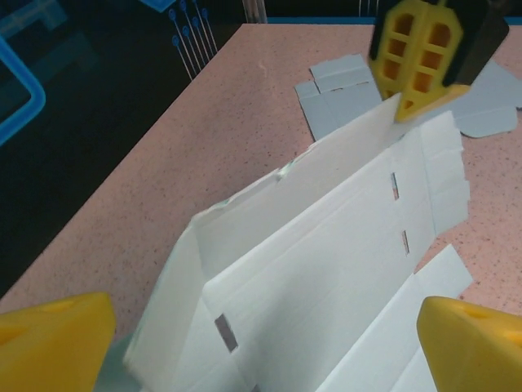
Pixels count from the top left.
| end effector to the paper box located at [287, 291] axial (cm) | 5.1 |
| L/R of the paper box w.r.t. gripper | right |
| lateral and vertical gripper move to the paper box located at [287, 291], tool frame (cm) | 1.1 to the right, 4.1 down |
